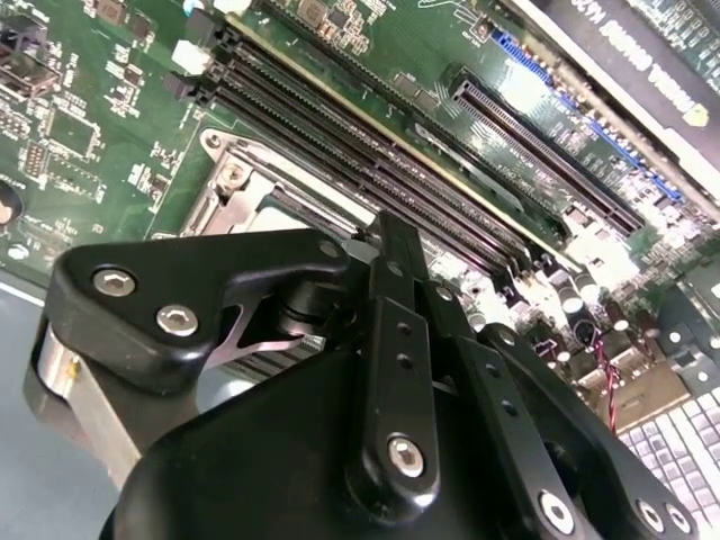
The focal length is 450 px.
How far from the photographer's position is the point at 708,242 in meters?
0.179

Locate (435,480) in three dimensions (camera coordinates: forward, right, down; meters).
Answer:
(0.062, 0.011, 0.030)

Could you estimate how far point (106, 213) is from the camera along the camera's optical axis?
0.610ft

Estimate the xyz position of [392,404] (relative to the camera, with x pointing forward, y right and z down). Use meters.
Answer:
(0.070, 0.005, 0.022)

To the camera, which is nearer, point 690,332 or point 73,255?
point 73,255

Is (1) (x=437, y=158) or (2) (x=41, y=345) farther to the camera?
(1) (x=437, y=158)

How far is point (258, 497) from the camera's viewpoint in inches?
2.18

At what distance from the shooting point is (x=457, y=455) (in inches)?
2.99

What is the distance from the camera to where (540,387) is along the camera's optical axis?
10.1 cm

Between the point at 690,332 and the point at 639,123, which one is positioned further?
the point at 690,332

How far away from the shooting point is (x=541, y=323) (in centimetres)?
20.8

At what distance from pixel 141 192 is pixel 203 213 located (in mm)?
28

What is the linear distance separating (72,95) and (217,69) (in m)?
0.062

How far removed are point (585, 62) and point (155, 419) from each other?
9.3cm

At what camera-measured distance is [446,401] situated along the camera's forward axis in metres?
0.087

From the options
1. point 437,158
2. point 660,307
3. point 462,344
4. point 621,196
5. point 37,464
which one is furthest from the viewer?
point 37,464

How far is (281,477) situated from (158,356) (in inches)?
1.02

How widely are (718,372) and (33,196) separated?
0.289 m

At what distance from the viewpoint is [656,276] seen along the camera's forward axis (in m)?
0.190

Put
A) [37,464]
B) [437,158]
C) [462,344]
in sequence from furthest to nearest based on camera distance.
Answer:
[37,464], [437,158], [462,344]

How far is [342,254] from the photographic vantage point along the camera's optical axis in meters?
0.114

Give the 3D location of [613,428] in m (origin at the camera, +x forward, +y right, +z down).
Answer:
(0.185, 0.107, 0.067)
